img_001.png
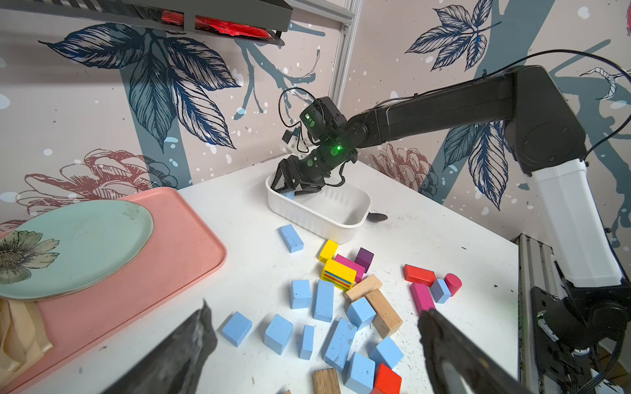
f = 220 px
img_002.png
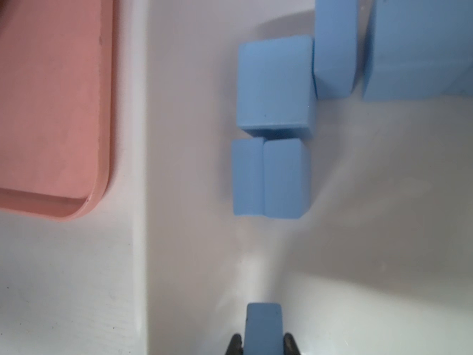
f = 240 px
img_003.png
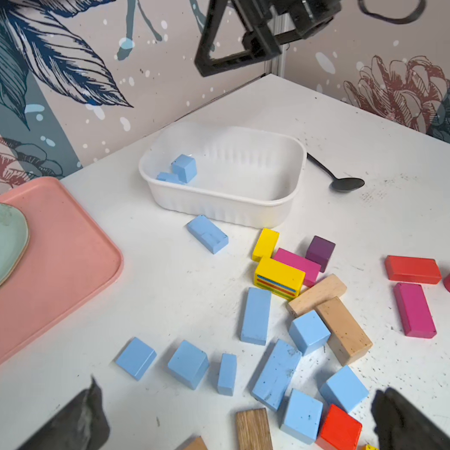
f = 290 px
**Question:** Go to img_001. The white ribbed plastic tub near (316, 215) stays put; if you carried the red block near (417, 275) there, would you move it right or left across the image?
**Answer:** left

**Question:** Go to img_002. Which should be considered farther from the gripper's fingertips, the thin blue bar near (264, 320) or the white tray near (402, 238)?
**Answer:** the white tray

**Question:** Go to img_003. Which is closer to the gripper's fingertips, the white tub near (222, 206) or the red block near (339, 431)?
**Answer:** the red block

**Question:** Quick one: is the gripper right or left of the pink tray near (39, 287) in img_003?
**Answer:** right

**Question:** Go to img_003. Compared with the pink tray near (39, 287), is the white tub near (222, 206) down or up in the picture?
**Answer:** up

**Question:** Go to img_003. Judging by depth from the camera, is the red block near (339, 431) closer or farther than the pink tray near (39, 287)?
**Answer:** closer

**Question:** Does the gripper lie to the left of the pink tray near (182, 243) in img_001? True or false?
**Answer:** false

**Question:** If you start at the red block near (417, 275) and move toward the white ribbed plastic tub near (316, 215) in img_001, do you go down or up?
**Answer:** up

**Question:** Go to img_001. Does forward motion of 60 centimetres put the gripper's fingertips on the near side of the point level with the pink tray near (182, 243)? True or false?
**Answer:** false

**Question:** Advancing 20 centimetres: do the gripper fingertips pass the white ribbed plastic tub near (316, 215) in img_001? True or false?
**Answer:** false

